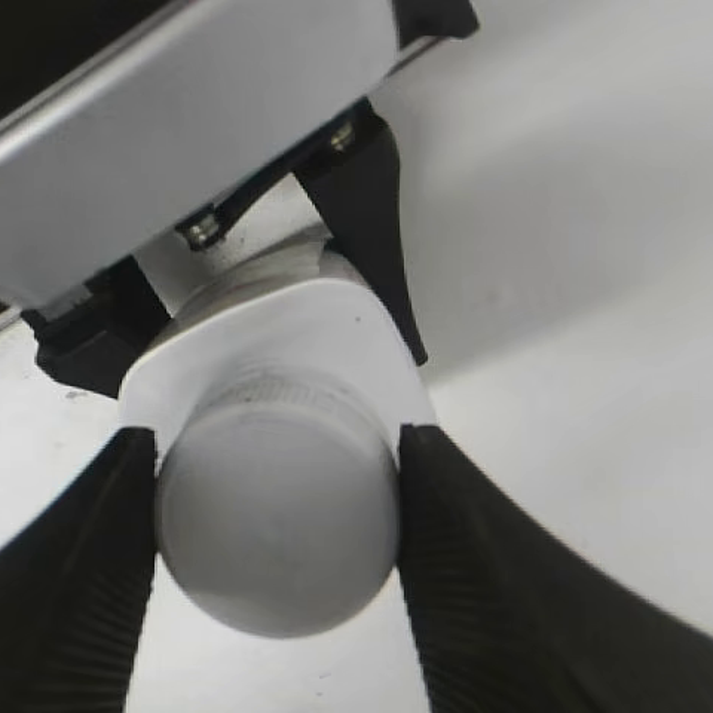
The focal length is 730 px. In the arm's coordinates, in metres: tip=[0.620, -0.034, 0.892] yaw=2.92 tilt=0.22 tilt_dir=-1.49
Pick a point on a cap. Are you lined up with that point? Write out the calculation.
Cap: pixel (275, 520)
Going straight down, the gripper lands at: (280, 482)
Error right in the image ≈ 0.000 m
Error up in the image ≈ -0.001 m
Image right, in the arm's axes = (cos(yaw), sin(yaw)) = (cos(2.92), sin(2.92)) = (-0.976, 0.220)
Image up, in the arm's axes = (-sin(yaw), cos(yaw)) = (-0.220, -0.976)
Move = error right × image right + error up × image up = 0.000 × (-0.976, 0.220) + (-0.001) × (-0.220, -0.976) = (0.000, 0.001) m
Target = tip + move = (0.620, -0.034) + (0.000, 0.001) = (0.620, -0.033) m
Distance to move = √(0.000² + 0.001²) = 0.001 m
Lined up (within 0.02 m)? 0.001 < 0.02, so yes
